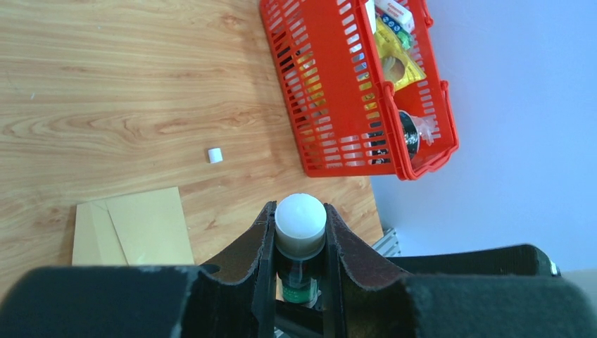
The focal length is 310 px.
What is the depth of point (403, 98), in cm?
74.2
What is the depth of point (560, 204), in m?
0.65
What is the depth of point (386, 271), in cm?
7.3
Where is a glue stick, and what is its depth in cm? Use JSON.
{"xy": [301, 215], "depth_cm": 10.2}
